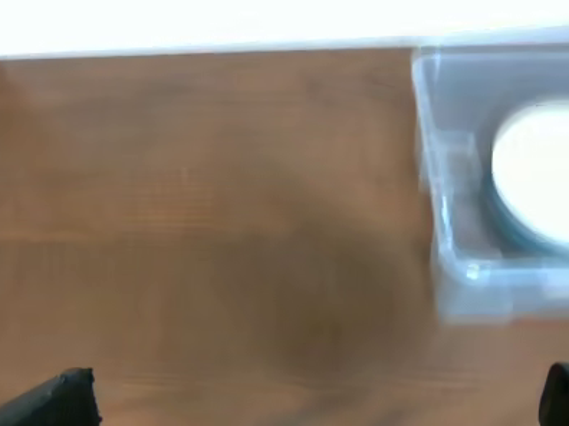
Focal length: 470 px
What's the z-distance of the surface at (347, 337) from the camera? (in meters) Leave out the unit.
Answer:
0.465
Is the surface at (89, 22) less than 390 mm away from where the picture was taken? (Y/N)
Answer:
N
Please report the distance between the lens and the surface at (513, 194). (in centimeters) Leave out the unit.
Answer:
43.5
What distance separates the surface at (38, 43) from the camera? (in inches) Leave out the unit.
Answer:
30.9
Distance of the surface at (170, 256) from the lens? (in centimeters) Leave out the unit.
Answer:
54.6
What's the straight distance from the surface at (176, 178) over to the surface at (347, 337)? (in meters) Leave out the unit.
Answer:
0.302
